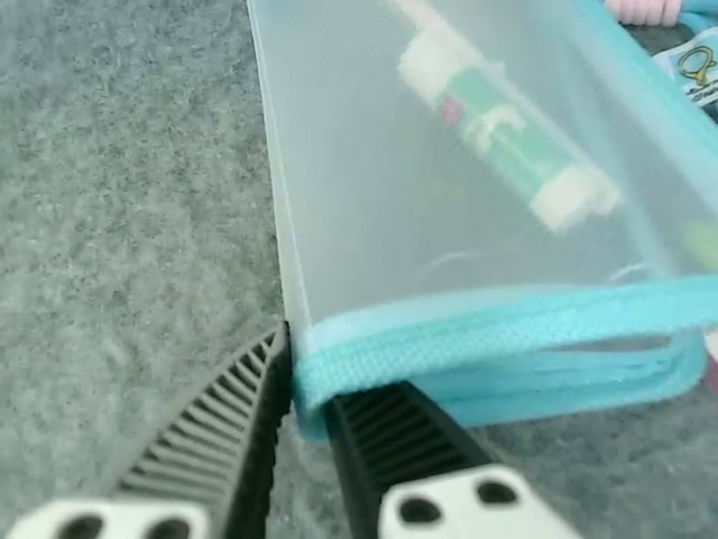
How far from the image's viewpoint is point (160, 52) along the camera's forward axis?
0.645ft

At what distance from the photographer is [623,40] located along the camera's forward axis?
0.17 m

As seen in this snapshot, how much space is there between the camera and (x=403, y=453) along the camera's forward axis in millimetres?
86

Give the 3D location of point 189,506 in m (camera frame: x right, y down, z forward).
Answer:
(-0.022, 0.033, 0.071)

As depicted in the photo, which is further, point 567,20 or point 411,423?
point 567,20

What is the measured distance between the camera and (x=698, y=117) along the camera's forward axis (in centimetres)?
15.7

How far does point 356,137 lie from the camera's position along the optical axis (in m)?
0.17

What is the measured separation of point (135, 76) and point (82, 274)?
78 millimetres

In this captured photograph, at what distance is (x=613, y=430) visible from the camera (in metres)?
0.15

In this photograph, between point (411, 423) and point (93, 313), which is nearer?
point (411, 423)

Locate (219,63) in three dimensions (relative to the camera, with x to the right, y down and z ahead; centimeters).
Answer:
(-5.0, -7.7, 19.6)

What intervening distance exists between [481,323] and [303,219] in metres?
0.07

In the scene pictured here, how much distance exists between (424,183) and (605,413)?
0.283ft

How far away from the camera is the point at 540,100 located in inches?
6.83

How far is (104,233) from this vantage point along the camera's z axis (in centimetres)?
17.4

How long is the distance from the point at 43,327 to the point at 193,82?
10.2 centimetres

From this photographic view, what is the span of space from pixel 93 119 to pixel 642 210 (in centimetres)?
19.0

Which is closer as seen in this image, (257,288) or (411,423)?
(411,423)

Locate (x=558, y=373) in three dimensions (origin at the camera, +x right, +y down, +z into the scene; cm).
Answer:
(5.9, 3.0, 14.4)

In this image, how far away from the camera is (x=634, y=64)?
0.17m

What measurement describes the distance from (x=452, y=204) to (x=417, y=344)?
0.233ft
